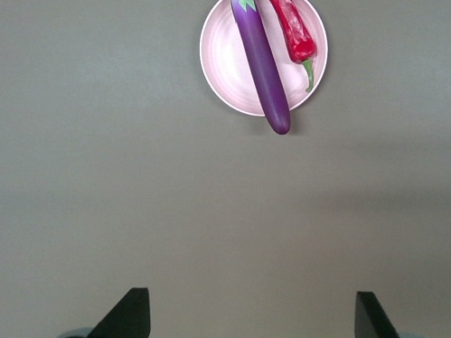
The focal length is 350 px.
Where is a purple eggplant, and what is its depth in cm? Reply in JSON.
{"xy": [248, 21], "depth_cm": 50.3}
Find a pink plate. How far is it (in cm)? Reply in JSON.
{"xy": [222, 57], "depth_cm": 56.2}
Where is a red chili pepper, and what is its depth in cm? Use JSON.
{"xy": [301, 44], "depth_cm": 52.3}
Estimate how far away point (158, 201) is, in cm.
61.9
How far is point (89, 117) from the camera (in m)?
0.588
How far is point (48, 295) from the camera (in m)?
0.660
